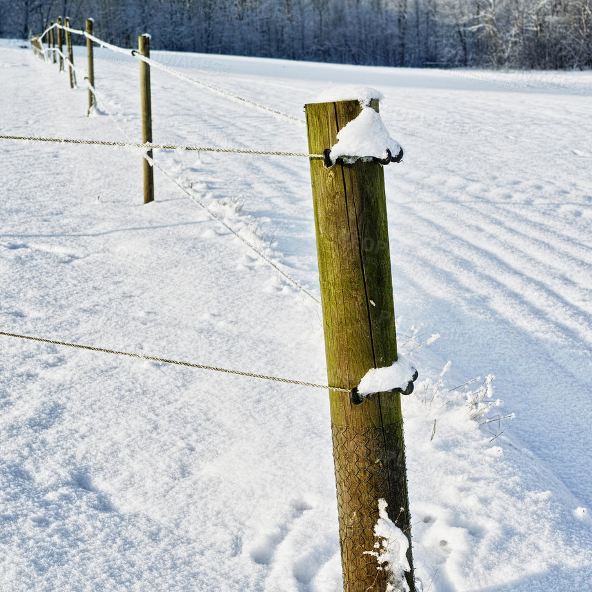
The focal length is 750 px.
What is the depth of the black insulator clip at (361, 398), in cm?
189.3
